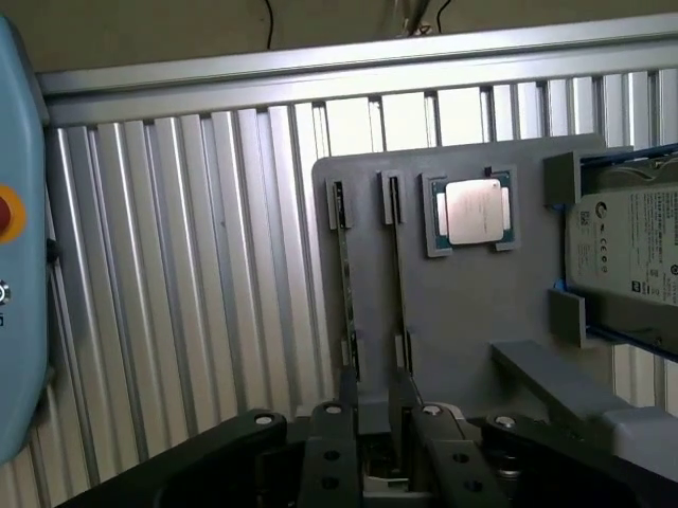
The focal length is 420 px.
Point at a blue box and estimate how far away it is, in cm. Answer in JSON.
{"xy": [21, 243], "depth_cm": 25.4}
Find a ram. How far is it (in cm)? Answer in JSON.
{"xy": [399, 266], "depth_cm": 29.2}
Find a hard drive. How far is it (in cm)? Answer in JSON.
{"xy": [625, 255], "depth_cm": 23.3}
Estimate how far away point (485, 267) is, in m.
0.298
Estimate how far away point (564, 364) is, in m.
0.250
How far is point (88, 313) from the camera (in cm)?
30.5
